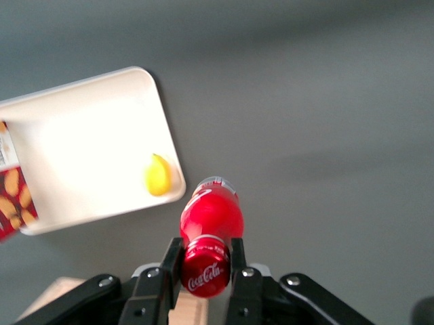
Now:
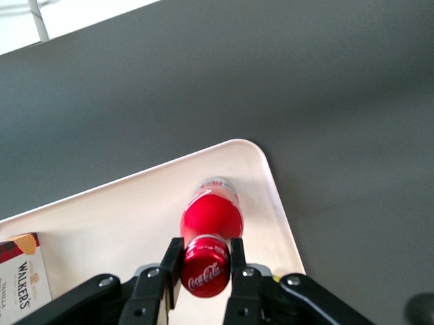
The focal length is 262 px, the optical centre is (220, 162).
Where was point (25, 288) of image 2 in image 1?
[1, 154]
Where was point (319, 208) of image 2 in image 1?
[189, 118]
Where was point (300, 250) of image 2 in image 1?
[177, 143]
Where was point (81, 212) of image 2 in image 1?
[35, 110]
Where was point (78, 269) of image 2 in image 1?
[36, 147]
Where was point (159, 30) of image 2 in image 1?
out of view
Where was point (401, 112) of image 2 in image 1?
[245, 59]
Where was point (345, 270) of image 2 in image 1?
[204, 157]
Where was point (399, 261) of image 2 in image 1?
[236, 153]
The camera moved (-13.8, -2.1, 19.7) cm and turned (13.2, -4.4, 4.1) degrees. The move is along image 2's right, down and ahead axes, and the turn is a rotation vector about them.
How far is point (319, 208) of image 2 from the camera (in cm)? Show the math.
Same point in image 1: (189, 118)
Lens distortion: small
With the camera's turn undone = (189, 118) rotated by (-13.2, 4.4, -4.1) degrees = (209, 180)
Shift in x = 209 − 319 = -110 px
Pixels from centre = 209 − 220 = -11 px
Depth = (focal length × move right − pixels from centre × move ahead) / shift = (262 × (-13.8) − (-11) × 19.7) / (-110) = (-3615.6 − (-216.7)) / (-110) = -3398.9 / (-110) = 30.9 cm
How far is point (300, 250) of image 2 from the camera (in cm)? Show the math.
Same point in image 1: (177, 143)
Lens distortion: small
With the camera's turn undone = (177, 143) rotated by (-13.2, 4.4, -4.1) degrees = (198, 206)
Shift in x = 198 − 300 = -102 px
Pixels from centre = 198 − 220 = -22 px
Depth = (focal length × move right − pixels from centre × move ahead) / shift = (262 × (-13.8) − (-22) × 19.7) / (-102) = (-3615.6 − (-433.4)) / (-102) = -3182.2 / (-102) = 31.2 cm
